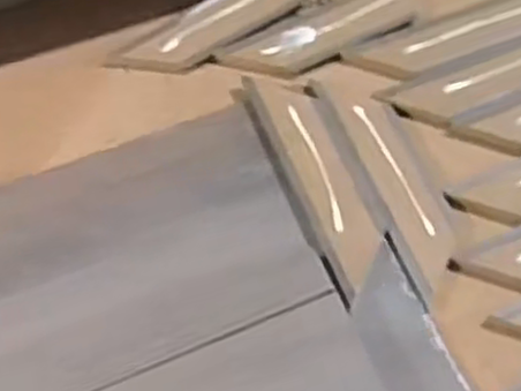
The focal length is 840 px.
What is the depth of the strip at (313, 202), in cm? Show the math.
Edges: (245, 76), (357, 294)
Physical size ≈ 16.3 cm
Size in pixels = √((357 − 245)² + (294 − 76)²) = 245 px
Depth = focal length × physical size / size in pixels = 840 × 16.3 / 245 = 55.9 cm
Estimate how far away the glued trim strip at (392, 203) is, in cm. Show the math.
Edges: (312, 79), (434, 303)
Physical size ≈ 17.2 cm
Size in pixels = √((434 − 312)² + (303 − 79)²) = 255 px
Depth = focal length × physical size / size in pixels = 840 × 17.2 / 255 = 56.7 cm
